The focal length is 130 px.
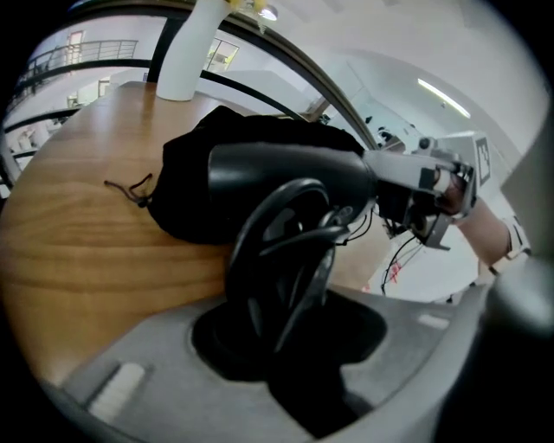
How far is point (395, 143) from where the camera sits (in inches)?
44.90

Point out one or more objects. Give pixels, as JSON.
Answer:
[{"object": "bag", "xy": [190, 173]}, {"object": "black hair dryer", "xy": [286, 173]}]
